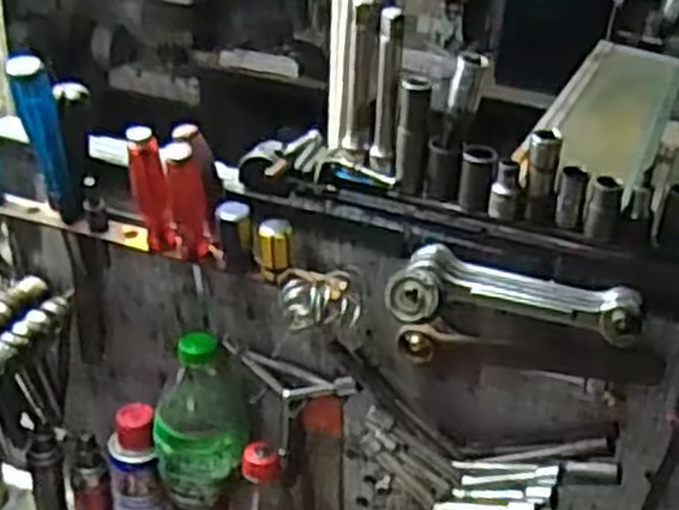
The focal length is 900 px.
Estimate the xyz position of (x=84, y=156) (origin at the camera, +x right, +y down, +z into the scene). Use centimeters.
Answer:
(-19.8, -7.6, 71.4)

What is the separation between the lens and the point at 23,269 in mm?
822

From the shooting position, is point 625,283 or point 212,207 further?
point 212,207

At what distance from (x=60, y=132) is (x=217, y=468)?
0.295 m

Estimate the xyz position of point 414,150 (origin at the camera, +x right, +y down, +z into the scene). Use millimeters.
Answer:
(52, -72, 618)

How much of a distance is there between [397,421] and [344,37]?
28.5cm

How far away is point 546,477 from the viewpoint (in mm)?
616

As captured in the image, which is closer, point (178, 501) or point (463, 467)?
point (463, 467)

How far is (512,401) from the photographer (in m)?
0.679

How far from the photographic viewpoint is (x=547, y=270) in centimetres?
62.0

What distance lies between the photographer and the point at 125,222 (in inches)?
28.65

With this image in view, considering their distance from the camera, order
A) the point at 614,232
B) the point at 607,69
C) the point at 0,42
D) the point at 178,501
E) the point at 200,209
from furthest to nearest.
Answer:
the point at 0,42
the point at 607,69
the point at 178,501
the point at 200,209
the point at 614,232

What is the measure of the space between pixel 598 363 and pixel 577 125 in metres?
0.379

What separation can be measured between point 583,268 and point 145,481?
43.8 cm

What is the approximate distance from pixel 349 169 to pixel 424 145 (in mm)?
58

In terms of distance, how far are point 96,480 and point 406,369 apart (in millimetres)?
336

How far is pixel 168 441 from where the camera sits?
74.7 cm

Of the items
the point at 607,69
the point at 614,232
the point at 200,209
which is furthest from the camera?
the point at 607,69

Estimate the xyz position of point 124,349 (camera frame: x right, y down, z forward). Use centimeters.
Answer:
(-20.1, 8.9, 84.8)

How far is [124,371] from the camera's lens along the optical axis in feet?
2.836

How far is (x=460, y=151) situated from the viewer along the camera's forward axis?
605 mm

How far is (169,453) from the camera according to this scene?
0.750 metres

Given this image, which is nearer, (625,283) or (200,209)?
(625,283)
